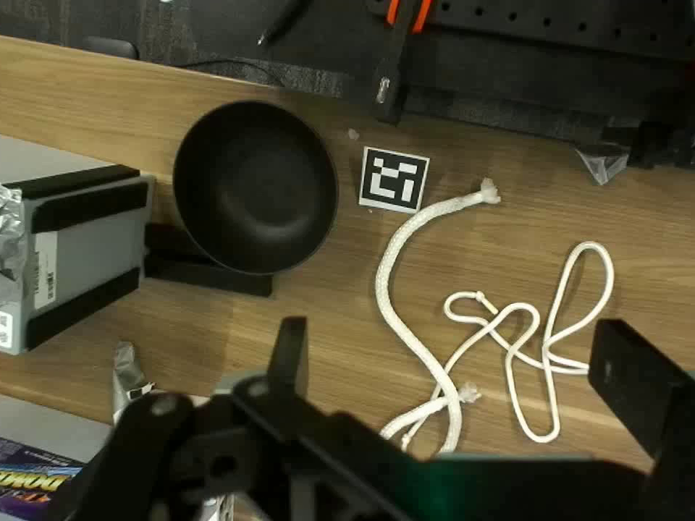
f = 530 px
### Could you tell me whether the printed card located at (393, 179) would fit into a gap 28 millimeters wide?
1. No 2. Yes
1.

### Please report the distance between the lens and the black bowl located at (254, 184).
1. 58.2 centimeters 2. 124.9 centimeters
1.

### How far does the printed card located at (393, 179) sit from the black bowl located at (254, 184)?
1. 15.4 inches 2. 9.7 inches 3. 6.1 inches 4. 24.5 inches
3.

